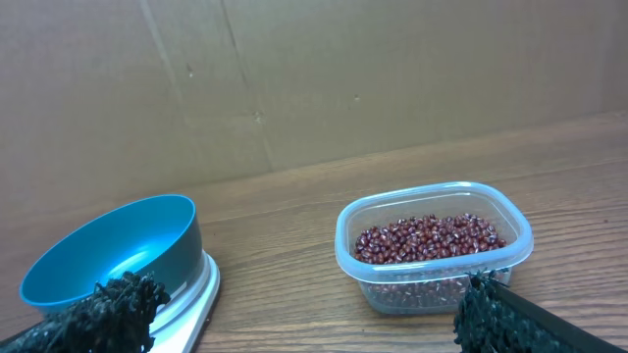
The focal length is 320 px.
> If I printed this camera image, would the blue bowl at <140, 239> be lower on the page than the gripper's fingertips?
No
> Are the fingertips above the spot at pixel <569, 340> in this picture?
Yes
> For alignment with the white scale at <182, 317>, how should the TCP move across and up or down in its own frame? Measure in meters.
Left 0.130 meters, down 0.188 meters
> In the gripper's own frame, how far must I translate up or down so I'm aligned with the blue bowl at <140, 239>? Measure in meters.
Down 0.169 meters
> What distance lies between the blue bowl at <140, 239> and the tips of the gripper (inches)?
14.8 inches
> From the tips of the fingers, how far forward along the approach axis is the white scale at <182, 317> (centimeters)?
15.5 centimeters
